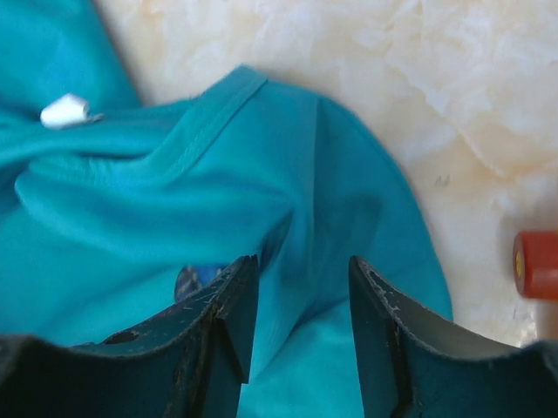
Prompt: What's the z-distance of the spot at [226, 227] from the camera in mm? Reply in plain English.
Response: Depth: 160 millimeters.

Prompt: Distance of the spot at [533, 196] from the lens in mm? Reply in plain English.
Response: The spot at [533, 196] sits about 147 millimeters away.

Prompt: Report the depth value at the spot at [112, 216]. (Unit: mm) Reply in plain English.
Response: Its depth is about 173 millimeters.

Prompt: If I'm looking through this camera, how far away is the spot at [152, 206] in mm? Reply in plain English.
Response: 169 millimeters from the camera.

